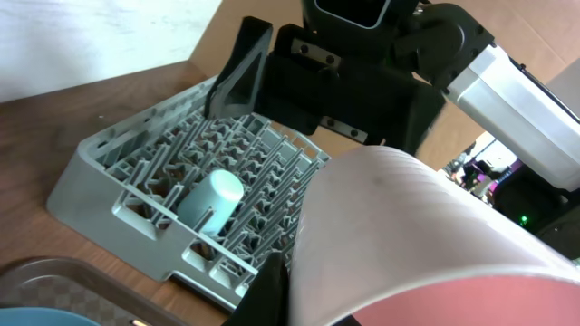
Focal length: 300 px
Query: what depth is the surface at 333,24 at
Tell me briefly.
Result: From the lens, the surface at 333,24 is about 184 mm away.
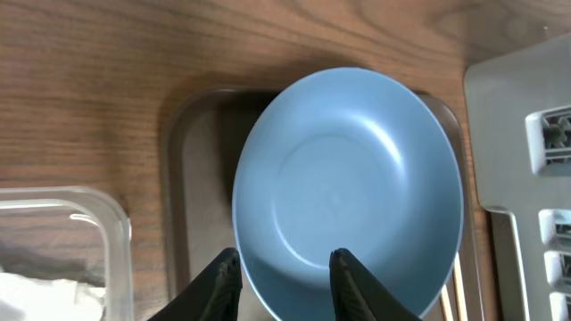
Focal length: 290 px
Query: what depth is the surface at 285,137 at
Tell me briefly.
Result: From the lens, the surface at 285,137 is about 231 mm away.
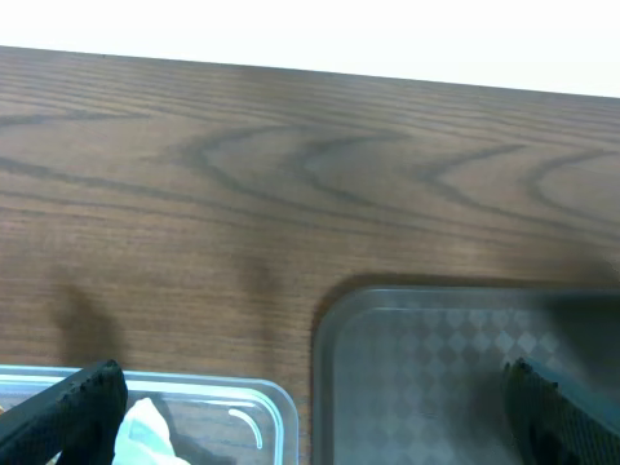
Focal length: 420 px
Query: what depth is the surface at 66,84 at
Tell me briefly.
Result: From the lens, the surface at 66,84 is about 365 mm away.
